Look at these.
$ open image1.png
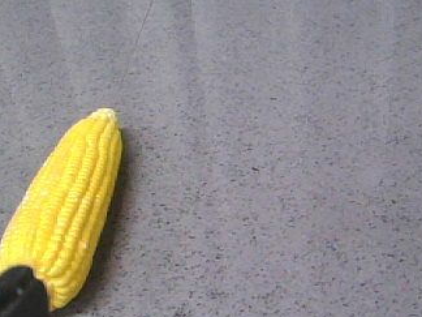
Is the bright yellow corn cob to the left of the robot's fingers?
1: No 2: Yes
2: Yes
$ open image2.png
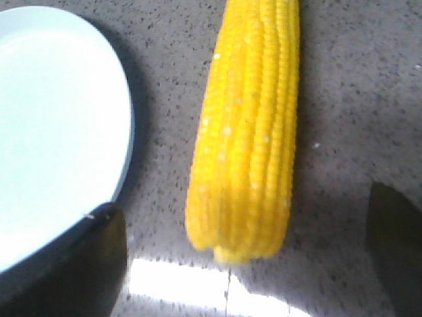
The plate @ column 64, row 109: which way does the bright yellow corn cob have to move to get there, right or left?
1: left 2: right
1: left
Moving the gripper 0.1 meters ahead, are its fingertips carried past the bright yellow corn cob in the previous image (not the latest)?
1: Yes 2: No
2: No
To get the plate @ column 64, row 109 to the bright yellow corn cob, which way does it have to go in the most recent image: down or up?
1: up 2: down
2: down
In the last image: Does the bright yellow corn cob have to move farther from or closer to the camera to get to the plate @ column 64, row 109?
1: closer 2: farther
2: farther
